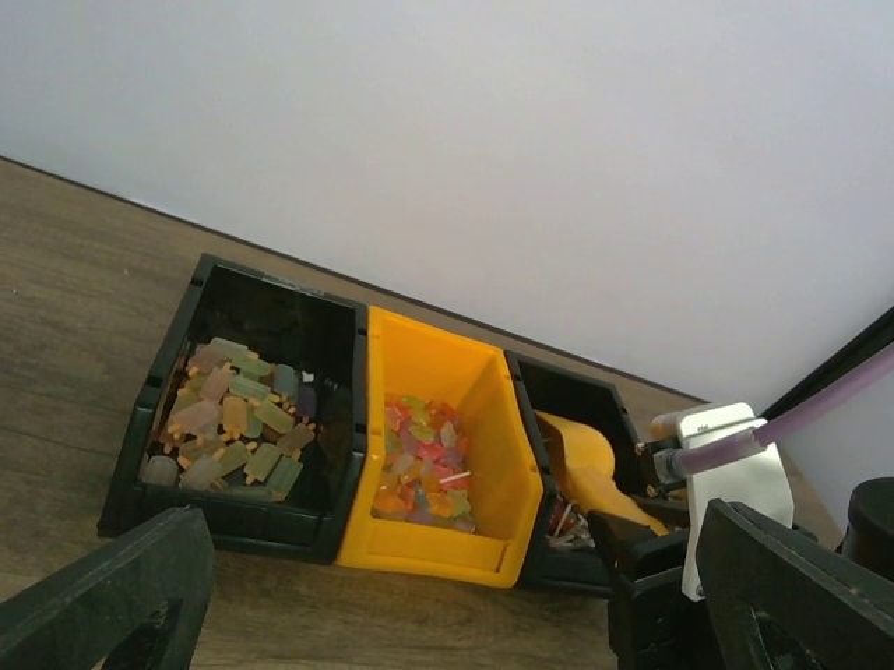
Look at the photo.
To drag the black bin at pixel column 305, row 328 toward the middle of the image, which side of it do you hold, left or right? Format: JSON -> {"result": "right"}
If this photo were rotated 180 degrees, which side would the black bin at pixel column 305, row 328 be on, right or left? Format: JSON -> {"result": "right"}
